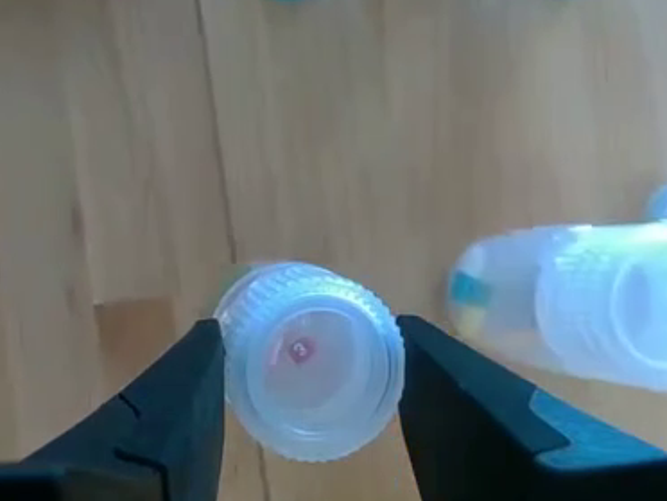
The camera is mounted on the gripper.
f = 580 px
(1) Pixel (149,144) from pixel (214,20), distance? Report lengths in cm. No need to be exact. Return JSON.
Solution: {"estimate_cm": 15}
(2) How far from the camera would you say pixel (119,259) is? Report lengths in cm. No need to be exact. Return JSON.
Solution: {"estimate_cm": 28}
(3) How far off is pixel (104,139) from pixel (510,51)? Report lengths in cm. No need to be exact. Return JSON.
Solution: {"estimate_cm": 20}
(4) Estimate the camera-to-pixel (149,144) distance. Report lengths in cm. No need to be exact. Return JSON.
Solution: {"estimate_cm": 29}
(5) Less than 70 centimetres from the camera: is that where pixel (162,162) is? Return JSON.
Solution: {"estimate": true}
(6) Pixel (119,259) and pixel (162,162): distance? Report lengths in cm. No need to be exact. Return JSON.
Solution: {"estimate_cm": 5}
